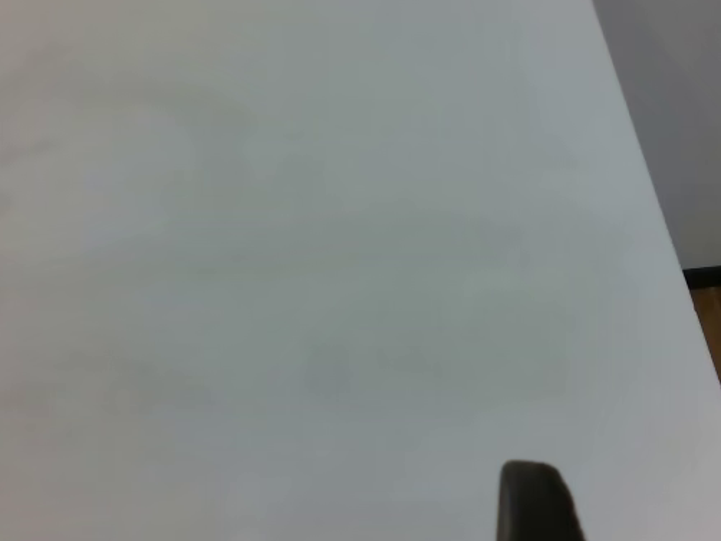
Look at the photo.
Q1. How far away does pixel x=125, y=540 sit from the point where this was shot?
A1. 18 inches

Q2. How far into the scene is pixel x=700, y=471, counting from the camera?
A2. 20 inches

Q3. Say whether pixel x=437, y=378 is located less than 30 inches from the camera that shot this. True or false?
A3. true

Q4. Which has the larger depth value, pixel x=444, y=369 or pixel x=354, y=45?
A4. pixel x=354, y=45

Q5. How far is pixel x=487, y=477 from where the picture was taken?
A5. 19 inches

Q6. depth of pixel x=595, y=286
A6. 22 inches

